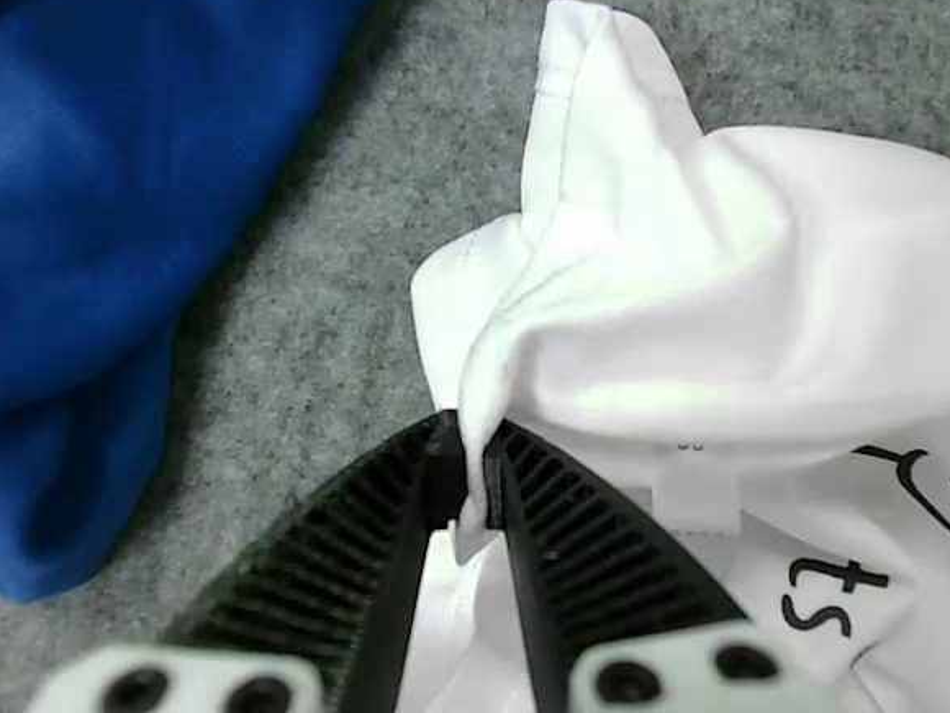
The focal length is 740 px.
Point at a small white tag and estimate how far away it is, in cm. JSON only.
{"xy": [696, 487], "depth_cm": 14.3}
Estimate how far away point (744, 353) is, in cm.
13.6
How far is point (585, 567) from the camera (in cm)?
9.1
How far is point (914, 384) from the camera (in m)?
0.13
